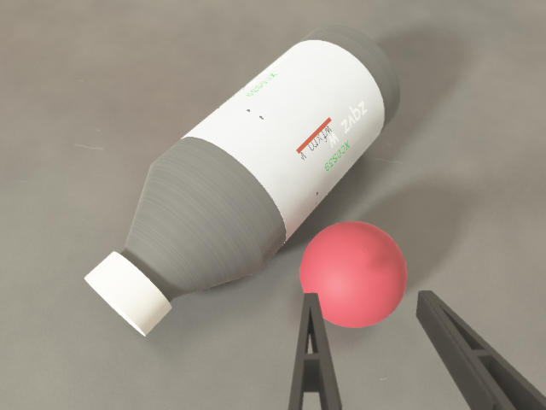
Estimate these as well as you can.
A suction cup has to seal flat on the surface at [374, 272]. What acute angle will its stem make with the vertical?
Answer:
23 deg
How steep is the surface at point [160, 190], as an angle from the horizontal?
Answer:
37 deg
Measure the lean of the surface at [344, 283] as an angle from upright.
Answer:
53 deg
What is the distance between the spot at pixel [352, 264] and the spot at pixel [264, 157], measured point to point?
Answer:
5.0 cm
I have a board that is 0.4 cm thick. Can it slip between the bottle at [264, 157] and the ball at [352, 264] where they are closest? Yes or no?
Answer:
yes
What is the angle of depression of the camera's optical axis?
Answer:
59 deg
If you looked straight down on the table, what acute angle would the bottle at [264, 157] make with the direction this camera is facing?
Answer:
33 deg
